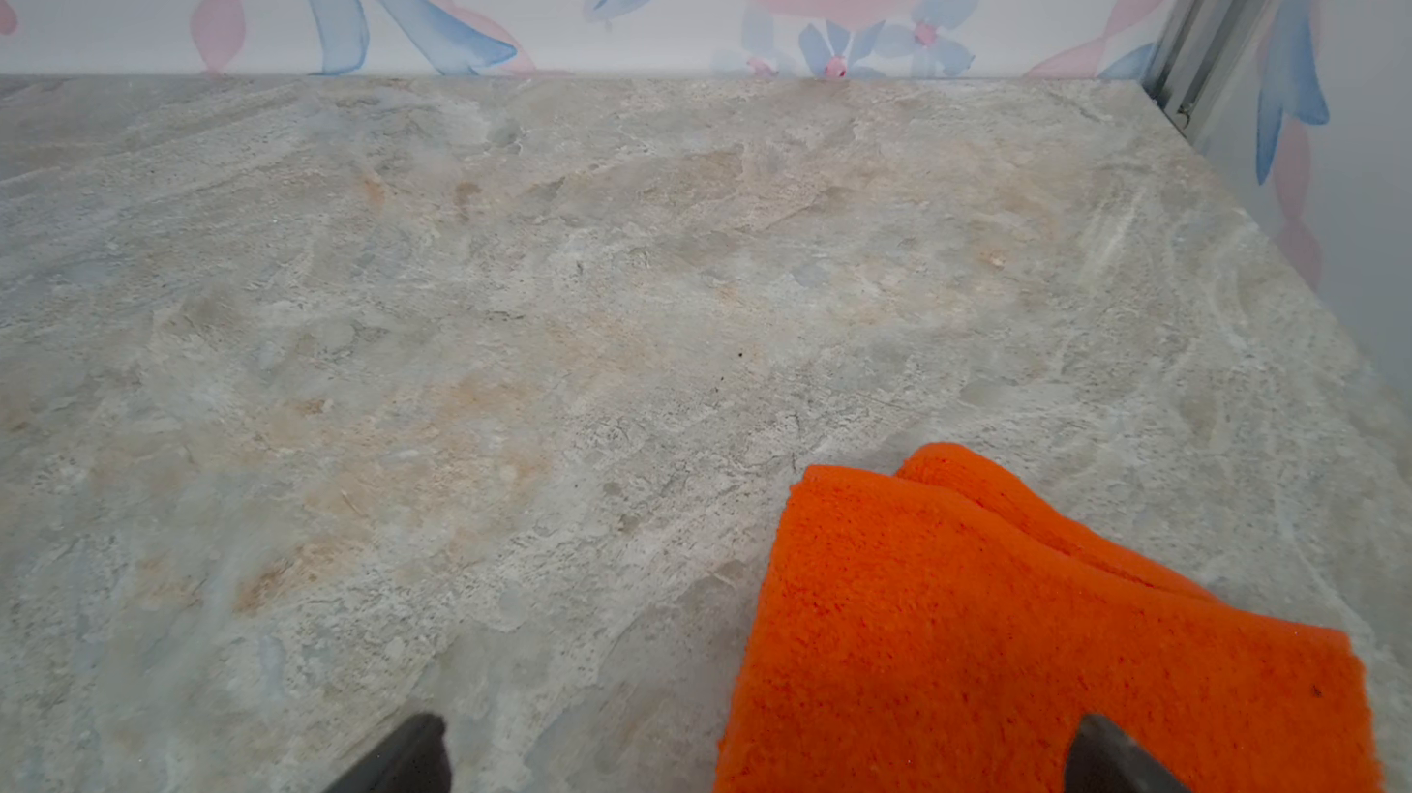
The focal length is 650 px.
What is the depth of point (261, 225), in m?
0.294
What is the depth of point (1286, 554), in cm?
20.5
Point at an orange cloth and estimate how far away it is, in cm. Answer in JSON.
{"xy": [1032, 705], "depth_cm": 15.1}
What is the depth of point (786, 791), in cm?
14.2
